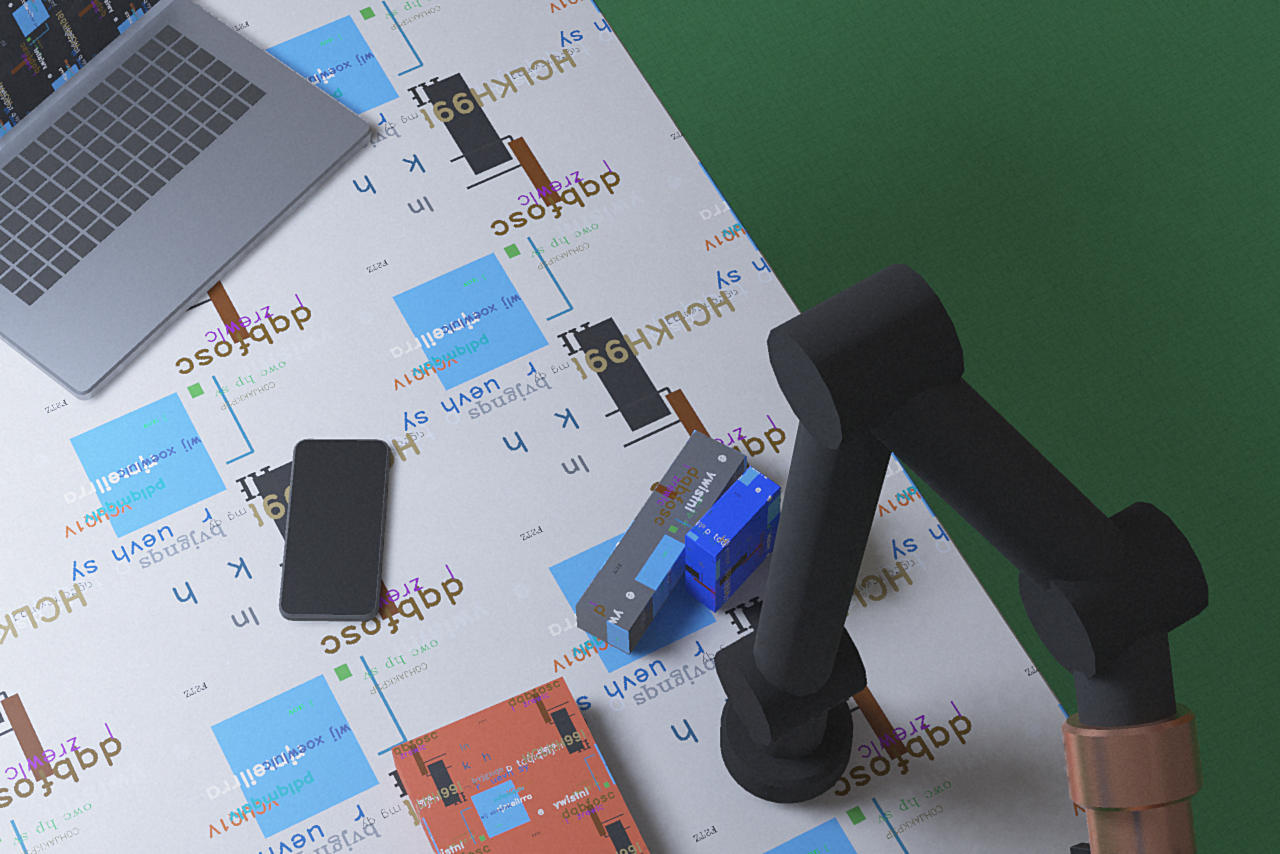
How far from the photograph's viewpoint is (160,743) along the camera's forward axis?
200.5 centimetres

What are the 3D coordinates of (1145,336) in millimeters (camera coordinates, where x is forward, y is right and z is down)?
(3180, 567, -101)

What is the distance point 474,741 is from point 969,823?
1.140 ft

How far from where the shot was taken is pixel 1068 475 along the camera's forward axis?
3091mm

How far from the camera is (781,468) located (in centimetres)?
210.9

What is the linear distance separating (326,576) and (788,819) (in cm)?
38.1

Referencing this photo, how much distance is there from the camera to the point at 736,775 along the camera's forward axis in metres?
1.967

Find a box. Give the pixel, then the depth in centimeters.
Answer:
(657, 544), 203.7 centimeters

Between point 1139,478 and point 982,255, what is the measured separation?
1.088ft

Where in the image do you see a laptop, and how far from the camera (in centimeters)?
[141,171], 224.3 centimeters

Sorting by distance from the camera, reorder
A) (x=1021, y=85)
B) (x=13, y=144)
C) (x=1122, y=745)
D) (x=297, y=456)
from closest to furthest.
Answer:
(x=1122, y=745), (x=297, y=456), (x=13, y=144), (x=1021, y=85)

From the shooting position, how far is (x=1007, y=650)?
6.659ft

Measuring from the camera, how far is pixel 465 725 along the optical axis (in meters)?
1.974

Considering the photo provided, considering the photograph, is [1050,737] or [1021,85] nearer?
[1050,737]

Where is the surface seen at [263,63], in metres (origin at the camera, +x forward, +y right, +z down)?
(2.297, -0.305, -0.294)

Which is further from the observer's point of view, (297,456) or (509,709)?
(297,456)

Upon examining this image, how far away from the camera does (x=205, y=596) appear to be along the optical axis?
2.063m

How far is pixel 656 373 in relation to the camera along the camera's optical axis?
215.4 centimetres

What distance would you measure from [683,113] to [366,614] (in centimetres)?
142.2
